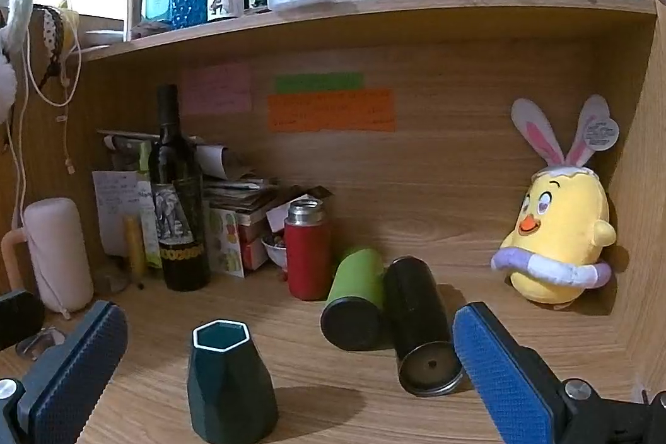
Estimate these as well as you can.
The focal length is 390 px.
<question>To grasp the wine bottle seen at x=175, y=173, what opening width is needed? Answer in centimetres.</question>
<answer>Approximately 7.0 cm.</answer>
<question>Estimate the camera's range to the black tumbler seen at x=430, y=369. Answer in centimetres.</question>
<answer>It's roughly 30.5 cm from the lens.</answer>
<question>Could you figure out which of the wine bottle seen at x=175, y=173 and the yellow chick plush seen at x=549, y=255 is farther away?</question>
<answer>The wine bottle is deeper.</answer>
